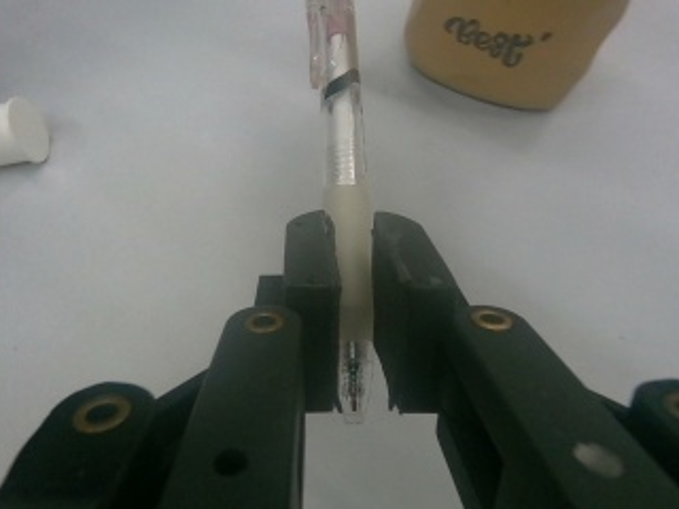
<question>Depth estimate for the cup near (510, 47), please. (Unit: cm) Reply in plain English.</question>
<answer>17.5 cm or so.</answer>
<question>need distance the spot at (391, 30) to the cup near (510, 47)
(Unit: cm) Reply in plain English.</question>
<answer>Around 7.6 cm, point to point.</answer>
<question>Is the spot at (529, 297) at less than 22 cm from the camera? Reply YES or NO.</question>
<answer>YES</answer>
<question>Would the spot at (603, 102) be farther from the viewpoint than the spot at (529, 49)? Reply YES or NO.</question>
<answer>YES</answer>
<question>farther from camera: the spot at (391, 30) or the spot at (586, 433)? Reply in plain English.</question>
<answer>The spot at (391, 30) is further.</answer>
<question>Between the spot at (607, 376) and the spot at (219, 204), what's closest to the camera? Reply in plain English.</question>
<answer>The spot at (607, 376) sits closer.</answer>
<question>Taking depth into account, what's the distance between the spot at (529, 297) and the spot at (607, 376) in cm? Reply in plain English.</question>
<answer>Just about 3.4 cm.</answer>
